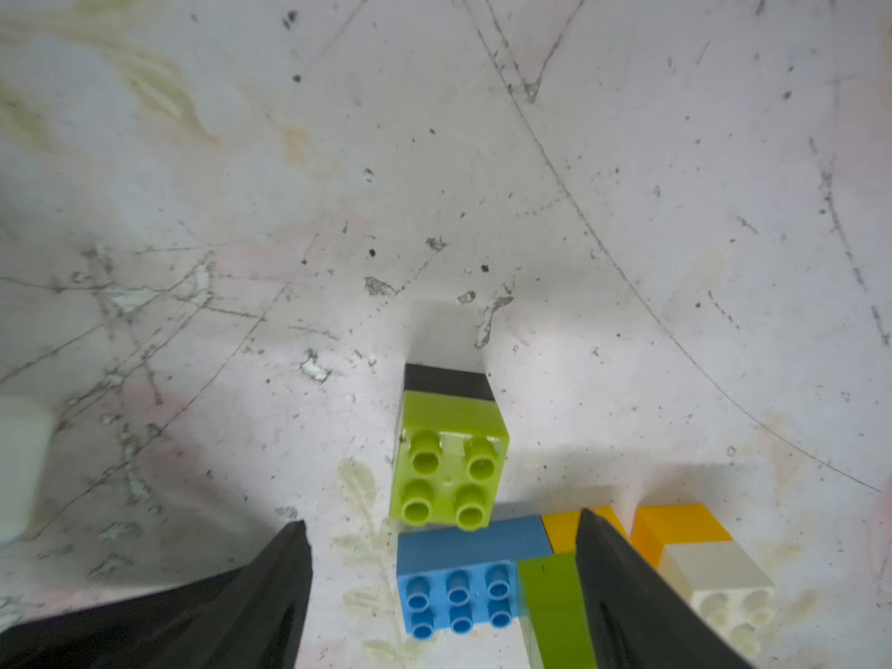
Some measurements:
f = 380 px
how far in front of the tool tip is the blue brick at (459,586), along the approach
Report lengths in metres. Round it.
0.03m
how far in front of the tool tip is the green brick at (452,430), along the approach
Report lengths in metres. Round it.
0.02m
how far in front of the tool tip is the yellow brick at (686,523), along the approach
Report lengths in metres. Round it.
0.05m
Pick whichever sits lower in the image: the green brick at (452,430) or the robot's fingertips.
The robot's fingertips
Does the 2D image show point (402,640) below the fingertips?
Yes
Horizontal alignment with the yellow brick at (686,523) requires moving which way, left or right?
Right
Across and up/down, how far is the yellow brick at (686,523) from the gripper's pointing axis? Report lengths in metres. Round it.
Right: 0.11m, then down: 0.06m
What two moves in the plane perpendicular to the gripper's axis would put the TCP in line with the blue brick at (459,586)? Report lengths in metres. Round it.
Right: 0.01m, then down: 0.06m
